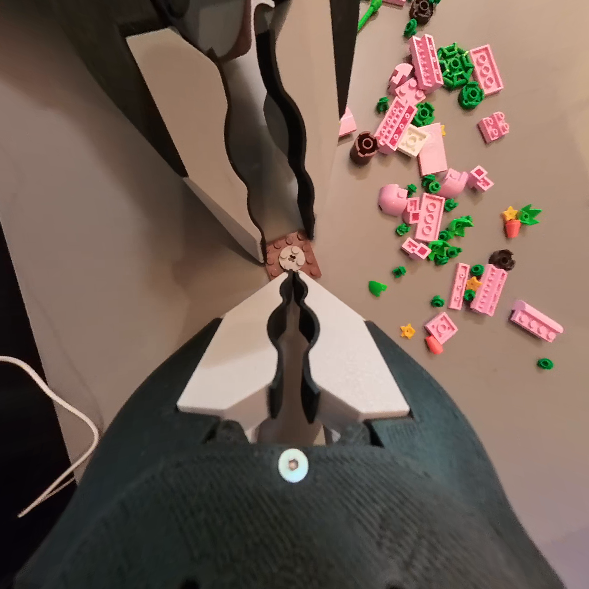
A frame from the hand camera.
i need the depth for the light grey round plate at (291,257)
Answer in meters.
0.16
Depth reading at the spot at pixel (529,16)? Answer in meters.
0.18
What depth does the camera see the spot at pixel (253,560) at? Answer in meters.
0.04
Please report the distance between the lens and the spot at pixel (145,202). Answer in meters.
0.15
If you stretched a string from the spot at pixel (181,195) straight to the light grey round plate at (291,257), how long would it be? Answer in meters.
0.08
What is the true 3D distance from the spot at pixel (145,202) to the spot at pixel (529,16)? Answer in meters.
0.30
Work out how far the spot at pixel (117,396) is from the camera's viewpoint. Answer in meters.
0.15
